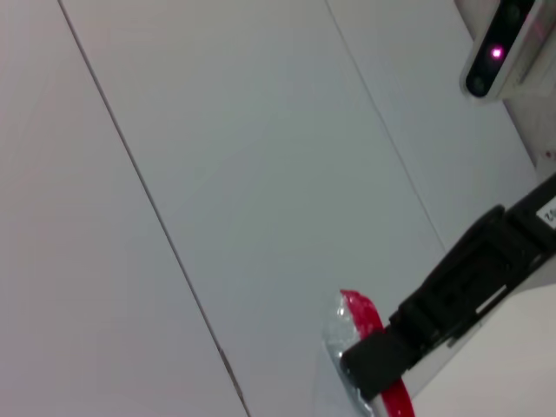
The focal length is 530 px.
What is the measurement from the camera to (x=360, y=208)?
59.8 cm

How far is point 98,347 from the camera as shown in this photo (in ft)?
1.278

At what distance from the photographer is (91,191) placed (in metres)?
0.415

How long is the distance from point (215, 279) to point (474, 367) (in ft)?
1.223

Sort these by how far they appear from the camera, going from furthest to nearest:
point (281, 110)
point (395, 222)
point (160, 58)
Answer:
point (395, 222) > point (281, 110) > point (160, 58)

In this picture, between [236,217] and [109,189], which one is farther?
[236,217]

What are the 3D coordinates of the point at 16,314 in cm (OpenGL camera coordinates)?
(-17.4, -7.0, -36.3)

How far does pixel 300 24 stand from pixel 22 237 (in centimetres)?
38.7

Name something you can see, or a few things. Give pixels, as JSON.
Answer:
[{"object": "zipper", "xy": [364, 315]}]

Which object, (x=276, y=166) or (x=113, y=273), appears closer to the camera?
(x=113, y=273)

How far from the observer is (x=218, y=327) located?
452mm

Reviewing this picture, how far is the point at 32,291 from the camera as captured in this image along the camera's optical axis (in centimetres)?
37.3

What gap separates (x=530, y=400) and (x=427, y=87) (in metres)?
0.417

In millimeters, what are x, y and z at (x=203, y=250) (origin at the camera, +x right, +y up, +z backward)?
(-60, -35, -461)

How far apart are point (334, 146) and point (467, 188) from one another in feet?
0.830

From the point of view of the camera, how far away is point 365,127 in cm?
63.6

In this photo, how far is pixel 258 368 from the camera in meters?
0.466

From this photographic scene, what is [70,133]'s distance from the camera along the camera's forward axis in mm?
417
